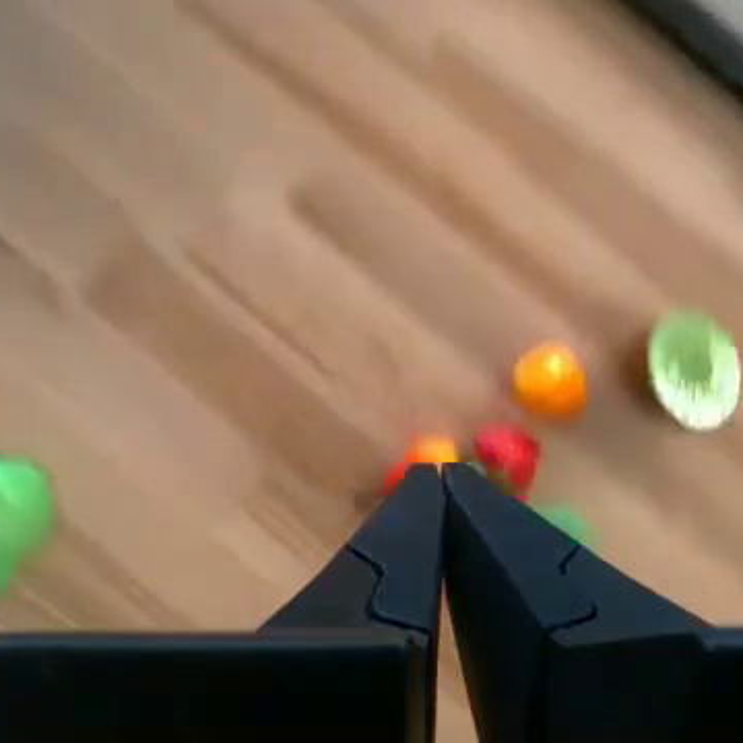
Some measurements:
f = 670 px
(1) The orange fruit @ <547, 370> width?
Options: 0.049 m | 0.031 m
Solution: 0.031 m
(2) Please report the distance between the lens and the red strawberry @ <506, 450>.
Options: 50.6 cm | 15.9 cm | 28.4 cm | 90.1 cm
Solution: 28.4 cm
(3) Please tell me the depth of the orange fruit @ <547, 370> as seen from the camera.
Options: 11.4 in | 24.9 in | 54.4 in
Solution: 11.4 in
